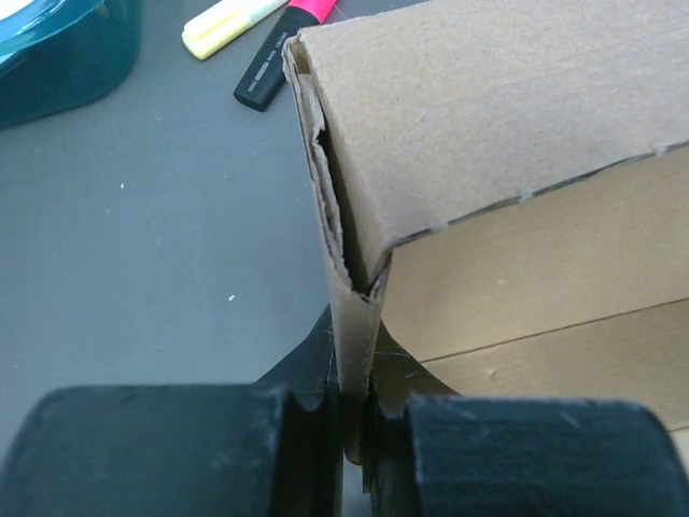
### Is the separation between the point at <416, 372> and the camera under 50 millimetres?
No

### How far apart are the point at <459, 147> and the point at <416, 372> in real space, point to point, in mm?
46 millimetres

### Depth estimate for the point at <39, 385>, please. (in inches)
9.3 inches

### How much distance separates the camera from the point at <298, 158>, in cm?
26.6 centimetres

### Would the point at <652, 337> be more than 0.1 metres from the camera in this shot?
Yes

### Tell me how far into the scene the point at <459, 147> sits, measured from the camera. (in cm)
7.9 centimetres

